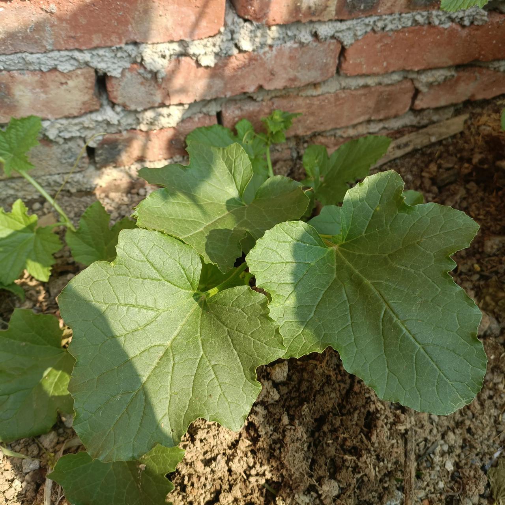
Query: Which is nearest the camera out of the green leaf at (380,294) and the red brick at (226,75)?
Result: green leaf
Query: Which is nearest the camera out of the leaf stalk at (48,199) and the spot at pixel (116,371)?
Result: spot at pixel (116,371)
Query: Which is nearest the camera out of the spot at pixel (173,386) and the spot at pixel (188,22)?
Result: spot at pixel (173,386)
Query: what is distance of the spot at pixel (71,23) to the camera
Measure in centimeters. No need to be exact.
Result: 56
